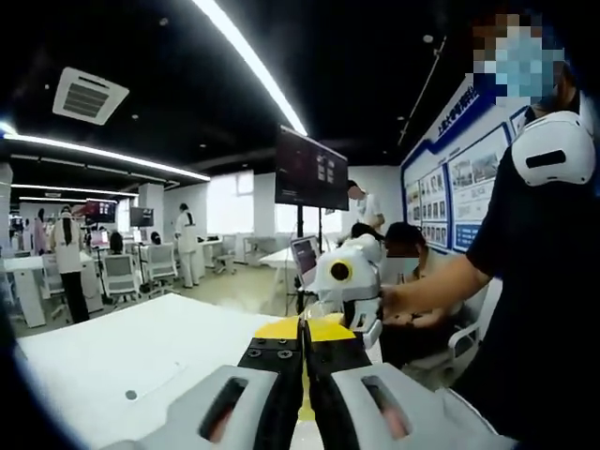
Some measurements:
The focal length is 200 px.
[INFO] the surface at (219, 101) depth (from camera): 2.23 m
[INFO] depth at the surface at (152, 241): 2.57 m
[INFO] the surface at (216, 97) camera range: 2.10 m
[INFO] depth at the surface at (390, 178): 4.38 m
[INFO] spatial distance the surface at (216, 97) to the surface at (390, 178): 4.05 m
